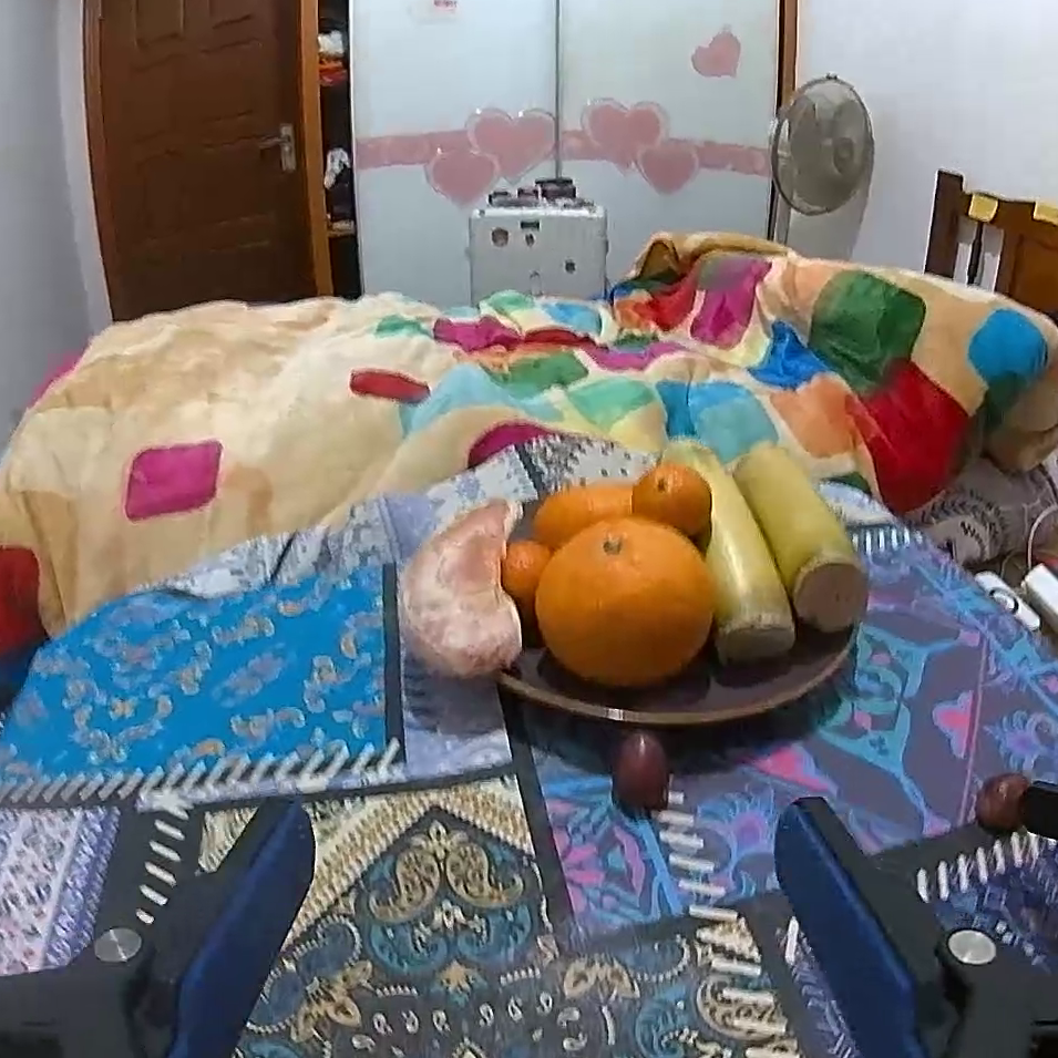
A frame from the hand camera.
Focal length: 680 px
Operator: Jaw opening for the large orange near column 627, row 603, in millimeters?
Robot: 64 mm
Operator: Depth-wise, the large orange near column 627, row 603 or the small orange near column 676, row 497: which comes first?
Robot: The large orange sits closer.
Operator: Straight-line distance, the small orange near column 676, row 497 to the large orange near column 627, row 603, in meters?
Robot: roughly 0.061 m
